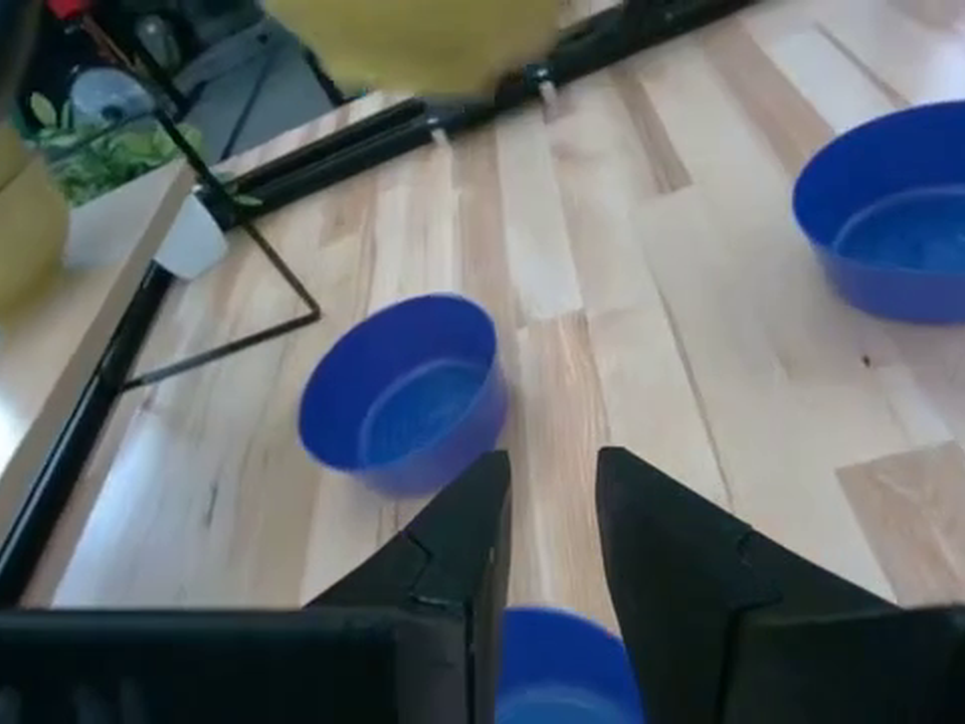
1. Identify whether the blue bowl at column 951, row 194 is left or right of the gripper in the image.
Right
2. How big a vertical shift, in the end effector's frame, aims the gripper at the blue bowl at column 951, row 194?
Up by 2.8 cm
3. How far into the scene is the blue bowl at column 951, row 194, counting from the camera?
Approx. 32.3 cm
